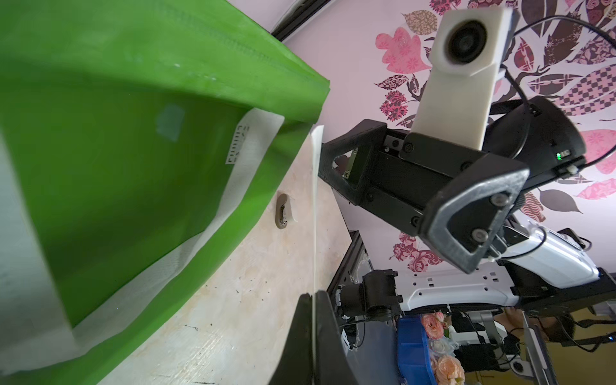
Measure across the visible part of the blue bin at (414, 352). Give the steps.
Actual span ~ 9.9 cm
Edges: (397, 355), (428, 349)
Span in the image = sqrt((428 - 397)**2 + (355 - 349)**2) = 32 px
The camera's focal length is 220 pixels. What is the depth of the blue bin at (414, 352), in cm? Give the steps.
Distance from the camera = focal length * actual span / span in the image = 220 * 9.9 / 32 = 68.1 cm
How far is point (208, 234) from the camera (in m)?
0.15
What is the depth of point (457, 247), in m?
0.11
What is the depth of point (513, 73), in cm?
56.0
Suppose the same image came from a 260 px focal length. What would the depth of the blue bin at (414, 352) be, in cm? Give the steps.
Distance from the camera = focal length * actual span / span in the image = 260 * 9.9 / 32 = 80.4 cm
